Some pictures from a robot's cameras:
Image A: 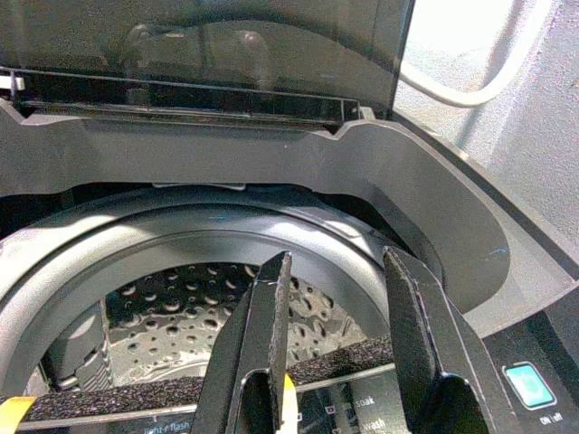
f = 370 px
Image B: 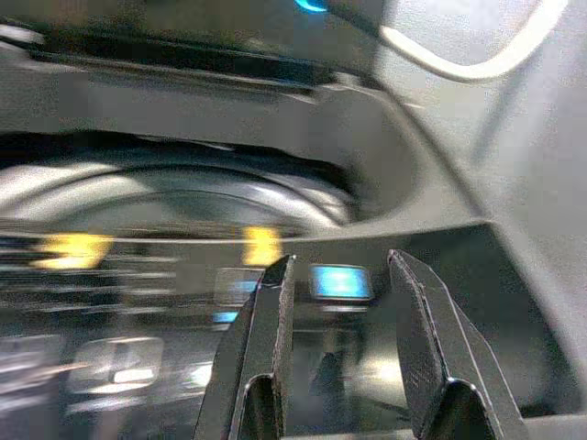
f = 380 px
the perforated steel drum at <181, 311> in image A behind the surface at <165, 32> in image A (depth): 6.8 in.
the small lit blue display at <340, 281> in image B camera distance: 6.3 in.
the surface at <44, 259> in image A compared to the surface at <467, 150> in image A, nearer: The surface at <44, 259> in image A.
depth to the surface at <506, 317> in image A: 7.5 in.
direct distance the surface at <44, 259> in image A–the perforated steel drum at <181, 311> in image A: 7.8 in.
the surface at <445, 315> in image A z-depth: 3.1 in.
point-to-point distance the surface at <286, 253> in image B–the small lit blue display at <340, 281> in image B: 1.0 in.
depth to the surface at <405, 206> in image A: 14.5 in.
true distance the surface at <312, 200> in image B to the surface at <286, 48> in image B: 7.0 in.
